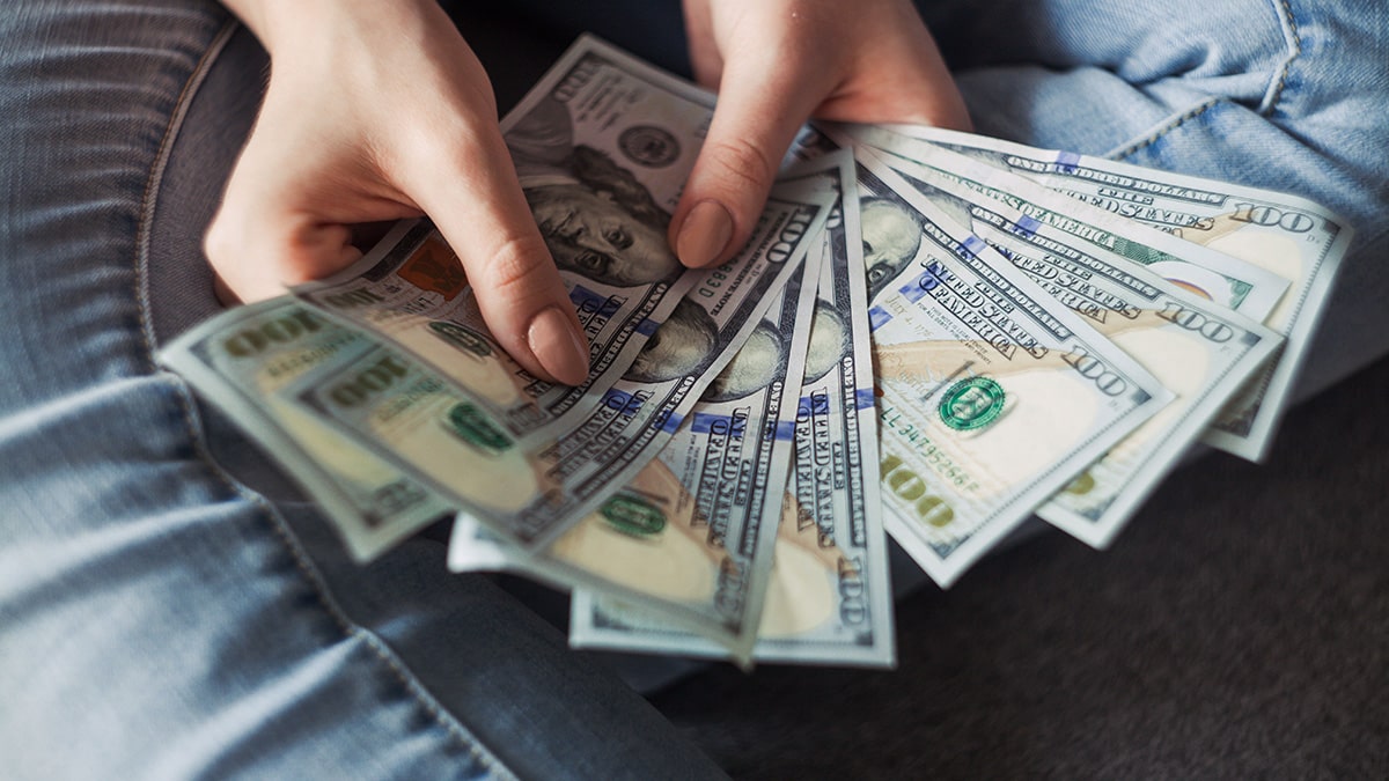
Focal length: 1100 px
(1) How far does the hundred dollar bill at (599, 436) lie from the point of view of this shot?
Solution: 255 millimetres
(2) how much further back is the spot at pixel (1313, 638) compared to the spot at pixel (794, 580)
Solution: 130 millimetres
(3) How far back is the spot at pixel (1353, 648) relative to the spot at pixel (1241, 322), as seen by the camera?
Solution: 109 millimetres
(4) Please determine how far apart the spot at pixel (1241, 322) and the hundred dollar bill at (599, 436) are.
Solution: 150 millimetres
